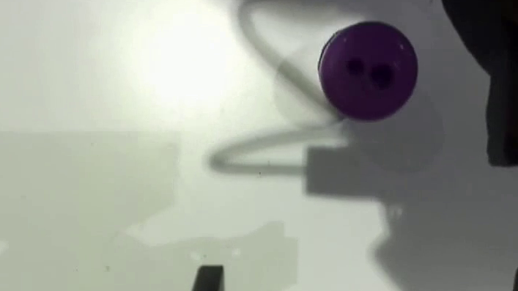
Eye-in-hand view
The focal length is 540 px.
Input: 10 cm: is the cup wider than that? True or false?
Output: false
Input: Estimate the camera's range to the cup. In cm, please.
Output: The cup appears at a camera distance of 25.1 cm.
